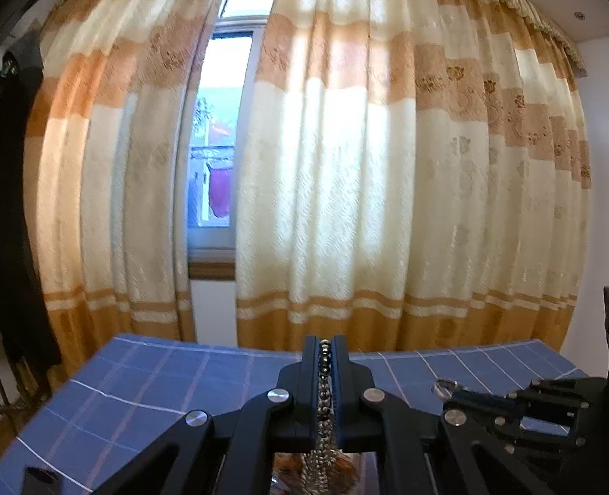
does the camera sit more than 200 cm from pixel x=386, y=324
no
does the camera sit more than 100 cm from pixel x=373, y=148
no
does the camera sit more than 30 cm from pixel x=526, y=377
yes
